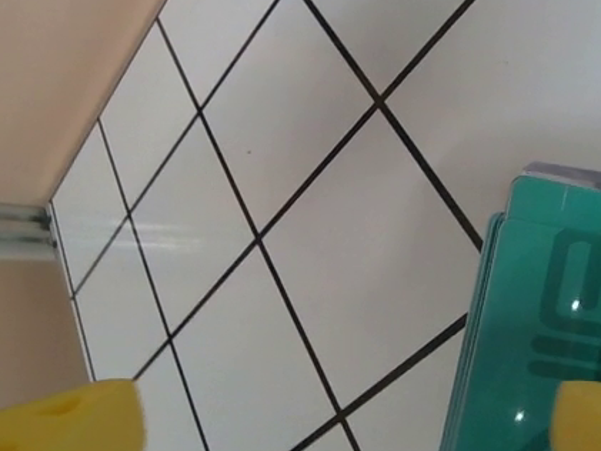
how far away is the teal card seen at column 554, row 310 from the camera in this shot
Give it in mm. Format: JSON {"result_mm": 127}
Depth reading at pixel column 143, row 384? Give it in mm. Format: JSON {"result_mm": 372}
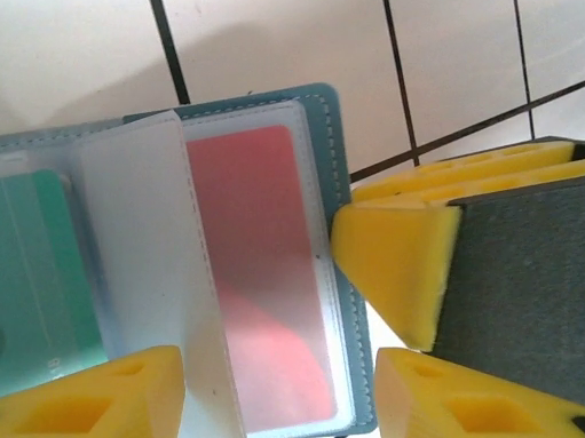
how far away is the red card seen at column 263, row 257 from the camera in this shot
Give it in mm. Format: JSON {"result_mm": 123}
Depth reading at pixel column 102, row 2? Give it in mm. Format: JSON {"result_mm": 123}
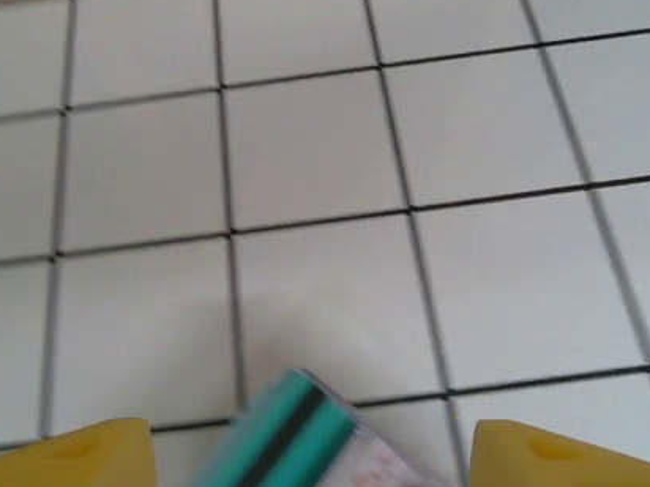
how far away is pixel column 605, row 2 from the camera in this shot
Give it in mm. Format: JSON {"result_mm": 395}
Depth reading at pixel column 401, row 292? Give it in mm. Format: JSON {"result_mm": 326}
